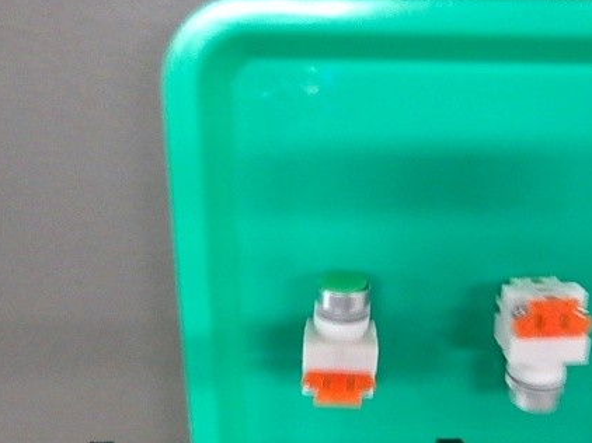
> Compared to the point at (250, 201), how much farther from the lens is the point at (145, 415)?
about 1.6 inches
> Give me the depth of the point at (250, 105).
about 10.1 inches
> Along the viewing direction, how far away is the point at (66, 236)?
about 11.1 inches
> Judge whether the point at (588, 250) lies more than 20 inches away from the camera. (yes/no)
no
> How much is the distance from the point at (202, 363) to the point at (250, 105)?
about 5.0 inches
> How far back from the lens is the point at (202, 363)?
about 10.5 inches
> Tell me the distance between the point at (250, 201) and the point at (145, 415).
about 5.7 inches
